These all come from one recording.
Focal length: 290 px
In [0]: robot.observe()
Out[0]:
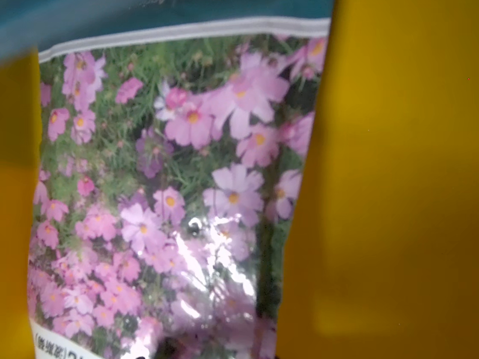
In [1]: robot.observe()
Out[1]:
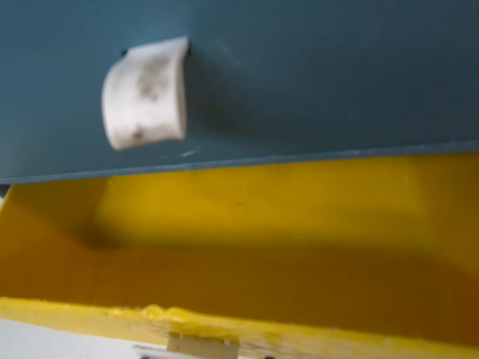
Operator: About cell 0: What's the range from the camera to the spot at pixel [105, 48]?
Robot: Approximately 94 millimetres
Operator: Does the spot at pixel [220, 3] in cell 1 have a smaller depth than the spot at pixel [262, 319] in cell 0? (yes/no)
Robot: Yes
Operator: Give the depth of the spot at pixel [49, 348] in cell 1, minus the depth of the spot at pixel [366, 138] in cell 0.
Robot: 121 millimetres
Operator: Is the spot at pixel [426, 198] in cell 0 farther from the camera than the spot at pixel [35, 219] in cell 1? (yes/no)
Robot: No
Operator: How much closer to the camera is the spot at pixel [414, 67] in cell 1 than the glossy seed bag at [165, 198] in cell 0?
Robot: 24 millimetres
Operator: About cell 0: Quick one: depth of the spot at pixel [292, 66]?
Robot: Approximately 78 millimetres
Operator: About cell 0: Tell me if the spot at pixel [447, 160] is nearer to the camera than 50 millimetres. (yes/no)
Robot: No
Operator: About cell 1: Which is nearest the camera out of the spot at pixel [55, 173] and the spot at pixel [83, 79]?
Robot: The spot at pixel [83, 79]
